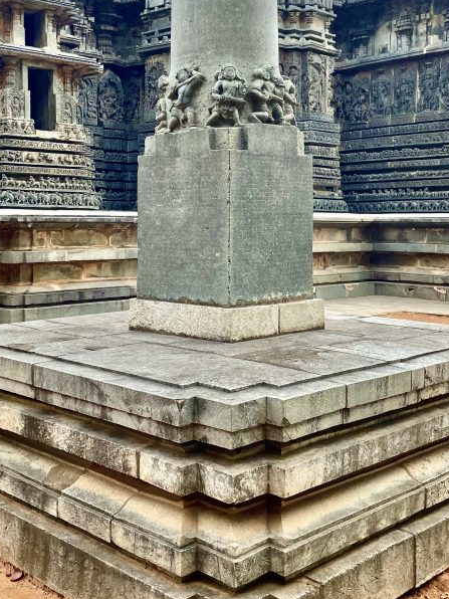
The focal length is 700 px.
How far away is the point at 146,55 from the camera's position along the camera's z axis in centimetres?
2055

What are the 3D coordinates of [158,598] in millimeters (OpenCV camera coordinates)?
(-255, 1139, 2825)

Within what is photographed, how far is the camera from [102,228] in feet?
36.9

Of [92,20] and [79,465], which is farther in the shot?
[92,20]

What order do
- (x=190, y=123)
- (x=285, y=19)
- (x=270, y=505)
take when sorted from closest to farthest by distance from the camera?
1. (x=270, y=505)
2. (x=190, y=123)
3. (x=285, y=19)

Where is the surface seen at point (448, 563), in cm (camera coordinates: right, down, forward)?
(108, 126, 354)

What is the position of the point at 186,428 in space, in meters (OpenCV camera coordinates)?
(-0.16, 0.53, 2.98)

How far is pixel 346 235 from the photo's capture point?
1421 cm

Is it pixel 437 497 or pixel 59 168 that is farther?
pixel 59 168

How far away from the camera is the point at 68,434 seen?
3.43 meters

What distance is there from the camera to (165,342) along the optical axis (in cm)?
457

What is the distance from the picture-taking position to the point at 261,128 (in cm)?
482

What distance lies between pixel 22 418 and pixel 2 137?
13.1 m

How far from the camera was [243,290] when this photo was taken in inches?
188

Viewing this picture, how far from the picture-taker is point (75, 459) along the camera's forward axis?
11.5ft

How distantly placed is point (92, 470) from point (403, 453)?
1.49m

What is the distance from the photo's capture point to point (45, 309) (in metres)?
10.3

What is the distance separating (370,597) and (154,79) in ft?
63.9

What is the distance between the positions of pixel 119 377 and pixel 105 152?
18868 mm

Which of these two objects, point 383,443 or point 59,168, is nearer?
point 383,443

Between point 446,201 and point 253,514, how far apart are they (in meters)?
19.1

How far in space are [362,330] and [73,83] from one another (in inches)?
552

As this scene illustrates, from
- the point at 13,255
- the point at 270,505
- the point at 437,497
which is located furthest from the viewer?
the point at 13,255
